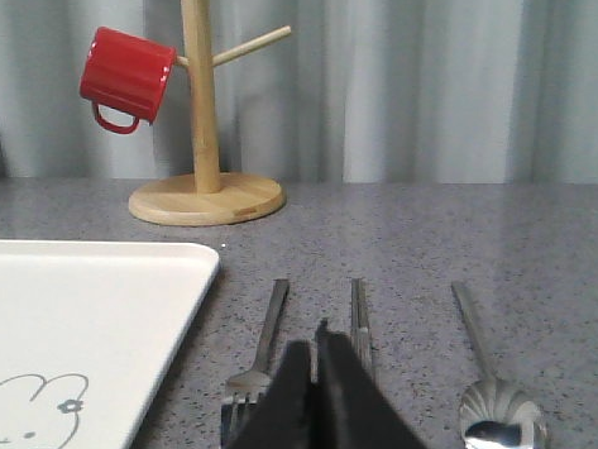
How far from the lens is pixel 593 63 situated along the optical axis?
0.63 metres

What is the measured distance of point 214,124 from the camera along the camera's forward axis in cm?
59.0

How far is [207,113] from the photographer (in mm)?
581

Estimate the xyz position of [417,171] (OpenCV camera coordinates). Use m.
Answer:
(0.131, -0.059, 0.685)

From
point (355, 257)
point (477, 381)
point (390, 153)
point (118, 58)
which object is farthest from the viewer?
point (390, 153)

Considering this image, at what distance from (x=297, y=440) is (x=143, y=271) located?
1.274 feet

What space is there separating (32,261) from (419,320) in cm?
28.8

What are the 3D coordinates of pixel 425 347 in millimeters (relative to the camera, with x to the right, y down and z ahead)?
(71, 69, 352)

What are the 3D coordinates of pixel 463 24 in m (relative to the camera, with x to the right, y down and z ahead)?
(0.166, -0.201, 0.624)

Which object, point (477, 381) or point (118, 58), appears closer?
point (477, 381)

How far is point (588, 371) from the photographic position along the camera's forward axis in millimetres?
328

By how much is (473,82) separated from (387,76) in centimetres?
9.0

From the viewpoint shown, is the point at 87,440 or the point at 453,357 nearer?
the point at 87,440

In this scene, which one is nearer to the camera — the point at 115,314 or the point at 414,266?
the point at 115,314

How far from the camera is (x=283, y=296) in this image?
41.1cm

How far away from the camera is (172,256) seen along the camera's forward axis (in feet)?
1.53

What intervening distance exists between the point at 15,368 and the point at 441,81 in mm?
488

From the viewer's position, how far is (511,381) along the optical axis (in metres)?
0.32

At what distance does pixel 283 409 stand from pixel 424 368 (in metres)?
0.26

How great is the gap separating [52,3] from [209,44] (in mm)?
219

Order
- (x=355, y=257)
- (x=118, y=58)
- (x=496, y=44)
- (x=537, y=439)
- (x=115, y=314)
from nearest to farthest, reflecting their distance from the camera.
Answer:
(x=537, y=439) → (x=115, y=314) → (x=355, y=257) → (x=118, y=58) → (x=496, y=44)

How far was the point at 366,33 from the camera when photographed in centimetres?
62.2

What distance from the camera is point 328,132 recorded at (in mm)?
681
